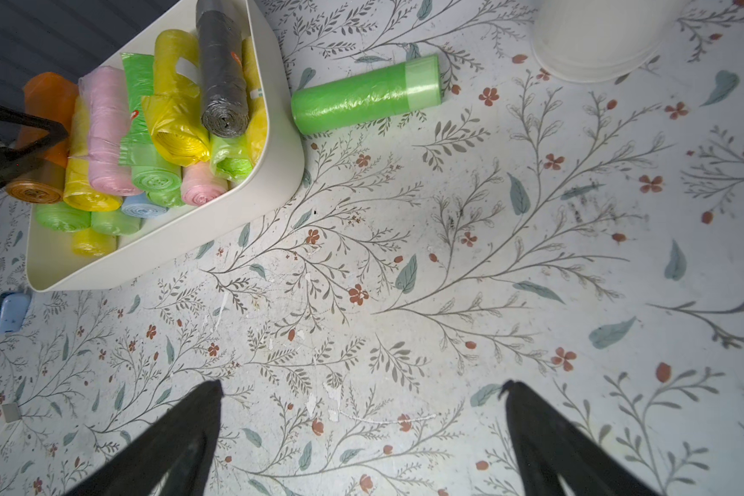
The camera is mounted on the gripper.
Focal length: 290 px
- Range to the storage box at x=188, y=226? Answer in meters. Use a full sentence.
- Seen from the camera, the storage box at x=188, y=226 lies at a depth of 0.276m.
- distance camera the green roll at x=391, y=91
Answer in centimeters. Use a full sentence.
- The green roll at x=391, y=91 is at a depth of 25.9cm.
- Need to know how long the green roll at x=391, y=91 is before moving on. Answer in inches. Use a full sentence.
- At its longest, the green roll at x=391, y=91 measures roughly 5.7in.
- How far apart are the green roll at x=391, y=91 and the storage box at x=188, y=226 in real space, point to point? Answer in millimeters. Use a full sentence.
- Between the green roll at x=391, y=91 and the storage box at x=188, y=226, the distance is 224mm.
